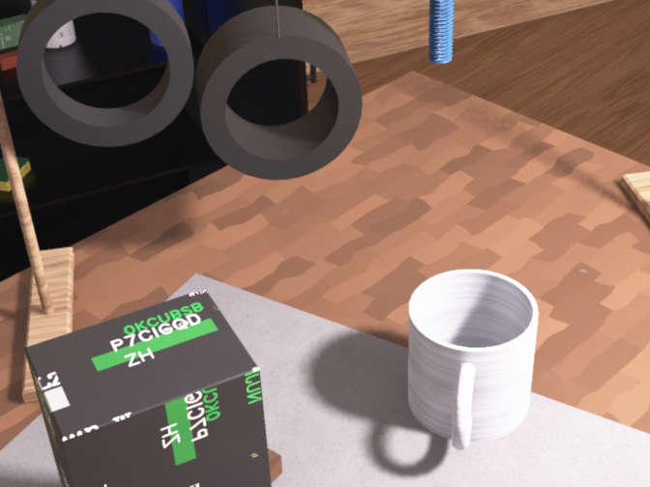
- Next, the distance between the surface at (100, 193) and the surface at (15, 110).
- 30.1 centimeters
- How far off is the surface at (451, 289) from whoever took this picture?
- 68.6 centimeters
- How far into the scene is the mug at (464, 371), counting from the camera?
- 61.7 centimeters
